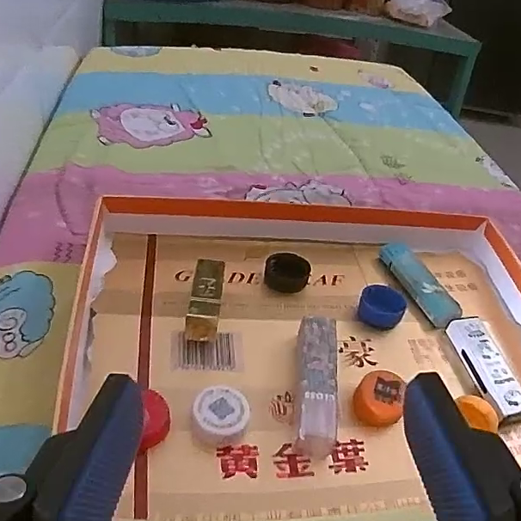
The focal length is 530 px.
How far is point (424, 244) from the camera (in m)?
0.40
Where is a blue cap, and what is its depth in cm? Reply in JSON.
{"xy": [380, 303], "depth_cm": 33.2}
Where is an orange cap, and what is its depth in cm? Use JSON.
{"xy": [380, 391], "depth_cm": 27.2}
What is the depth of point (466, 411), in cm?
27.5
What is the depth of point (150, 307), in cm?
30.7
